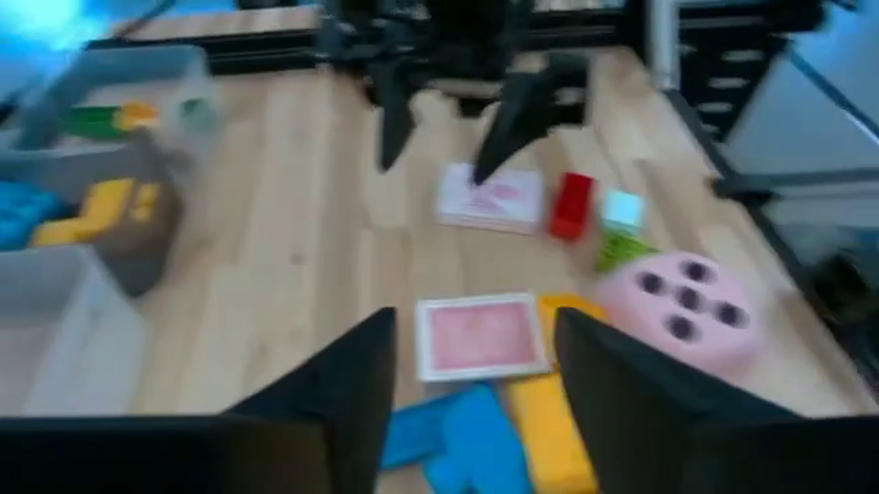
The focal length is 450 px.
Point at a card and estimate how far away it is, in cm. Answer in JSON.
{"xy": [481, 340], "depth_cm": 32.5}
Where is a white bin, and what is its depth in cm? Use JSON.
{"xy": [72, 323], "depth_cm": 27.5}
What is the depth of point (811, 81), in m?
2.058
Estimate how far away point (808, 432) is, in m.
0.042
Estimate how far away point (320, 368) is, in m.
0.072
